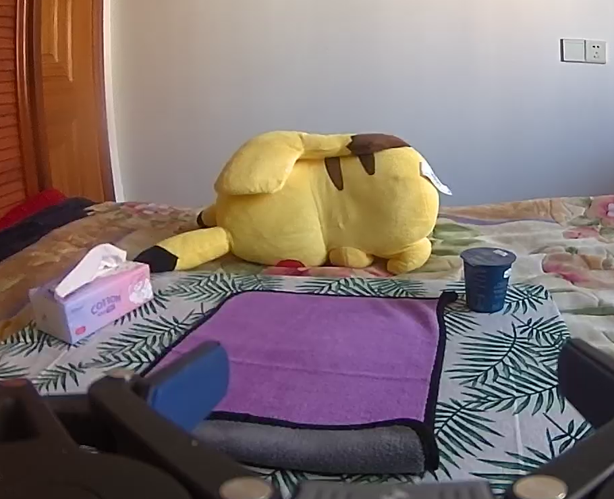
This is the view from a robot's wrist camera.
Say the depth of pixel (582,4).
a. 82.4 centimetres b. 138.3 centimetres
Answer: b
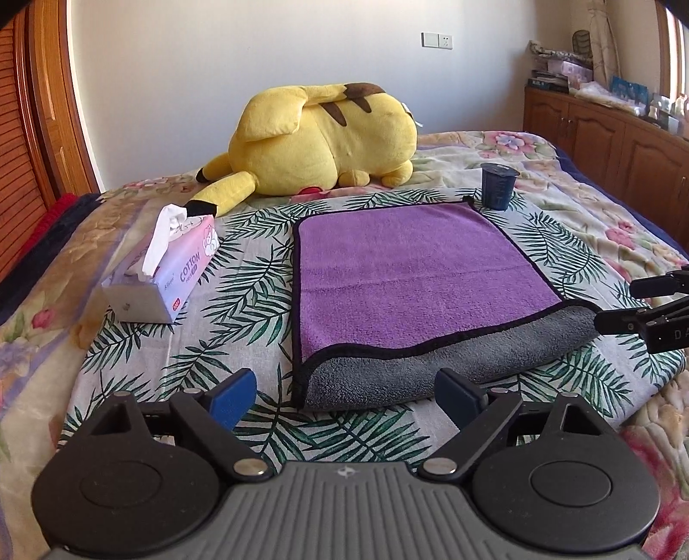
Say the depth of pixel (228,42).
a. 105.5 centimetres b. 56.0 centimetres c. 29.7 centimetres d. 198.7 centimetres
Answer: a
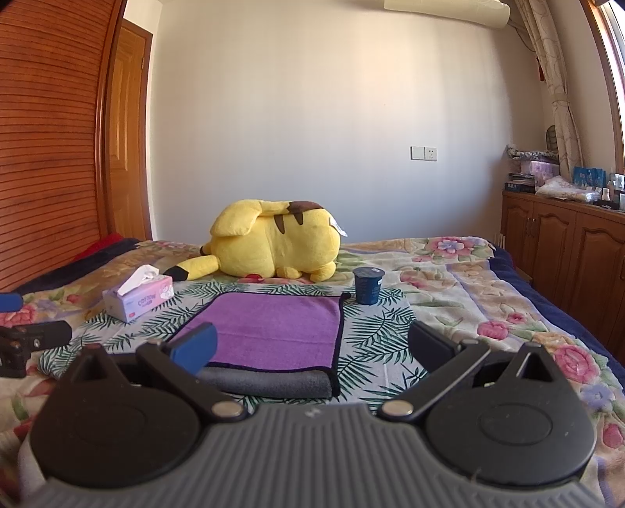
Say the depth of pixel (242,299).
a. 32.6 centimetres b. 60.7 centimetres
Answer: b
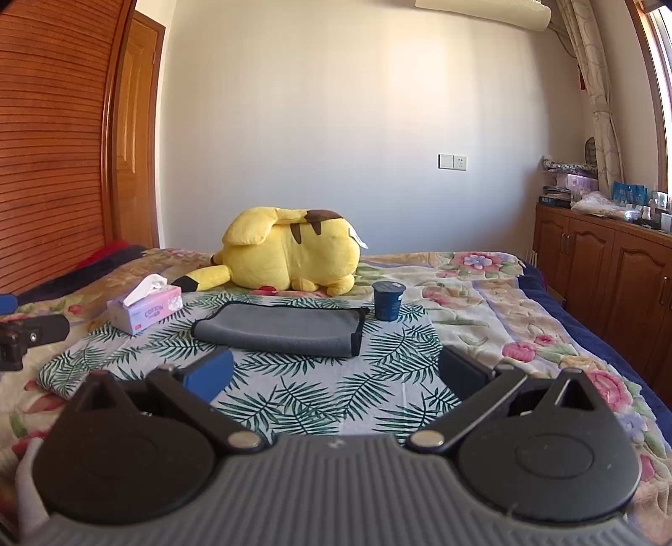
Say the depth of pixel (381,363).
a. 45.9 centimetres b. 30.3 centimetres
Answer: a
